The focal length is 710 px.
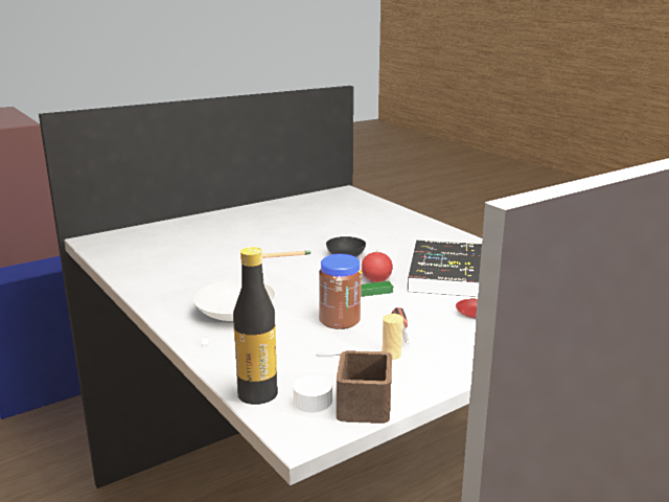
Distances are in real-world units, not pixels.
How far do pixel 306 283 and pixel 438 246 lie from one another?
316 mm

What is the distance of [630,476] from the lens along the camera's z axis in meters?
0.750

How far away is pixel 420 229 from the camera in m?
1.761

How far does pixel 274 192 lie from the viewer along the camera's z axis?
1981 millimetres

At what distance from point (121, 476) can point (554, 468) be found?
5.251ft

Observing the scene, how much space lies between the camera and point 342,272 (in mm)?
1226

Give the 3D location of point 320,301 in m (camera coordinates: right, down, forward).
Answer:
(-0.025, 0.090, 1.269)

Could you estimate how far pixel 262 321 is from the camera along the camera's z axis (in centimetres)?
100.7

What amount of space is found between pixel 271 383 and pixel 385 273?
454 millimetres

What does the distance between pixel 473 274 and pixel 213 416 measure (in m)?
1.024

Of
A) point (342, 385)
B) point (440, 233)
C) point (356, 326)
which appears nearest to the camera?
point (342, 385)

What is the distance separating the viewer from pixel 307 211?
74.39 inches

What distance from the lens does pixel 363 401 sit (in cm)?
99.4

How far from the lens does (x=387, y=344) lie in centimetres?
116.1

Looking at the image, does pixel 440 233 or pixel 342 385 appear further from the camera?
pixel 440 233

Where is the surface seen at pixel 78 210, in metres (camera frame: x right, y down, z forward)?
(-0.593, -0.094, 1.693)

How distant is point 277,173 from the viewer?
1967 mm

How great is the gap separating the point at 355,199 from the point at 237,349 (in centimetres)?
102.4

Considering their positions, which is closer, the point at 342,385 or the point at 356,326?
the point at 342,385

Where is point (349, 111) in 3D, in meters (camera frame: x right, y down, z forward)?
(0.044, -0.400, 2.041)

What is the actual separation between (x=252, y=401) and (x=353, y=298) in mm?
287

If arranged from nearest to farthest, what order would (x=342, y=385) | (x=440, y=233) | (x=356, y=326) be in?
1. (x=342, y=385)
2. (x=356, y=326)
3. (x=440, y=233)
